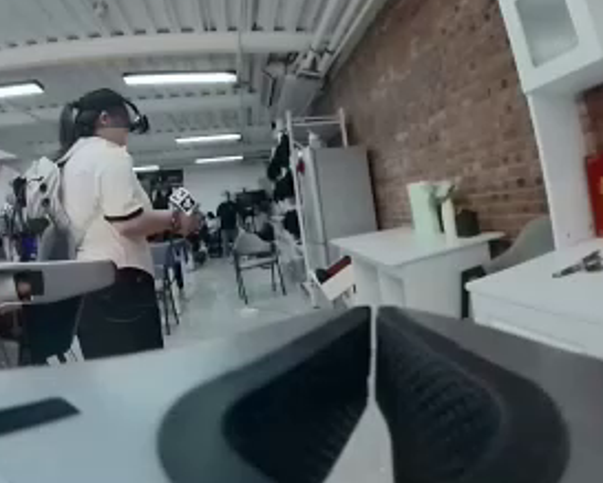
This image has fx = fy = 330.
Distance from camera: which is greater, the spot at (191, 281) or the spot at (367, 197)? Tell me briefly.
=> the spot at (191, 281)
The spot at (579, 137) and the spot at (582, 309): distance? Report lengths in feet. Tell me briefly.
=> Looks like 2.4 feet.
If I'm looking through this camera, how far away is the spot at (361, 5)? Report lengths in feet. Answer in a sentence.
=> The depth is 7.0 feet.
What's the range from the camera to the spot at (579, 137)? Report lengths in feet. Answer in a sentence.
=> The spot at (579, 137) sits about 2.8 feet away.
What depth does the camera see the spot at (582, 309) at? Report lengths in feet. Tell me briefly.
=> Maybe 1.6 feet.
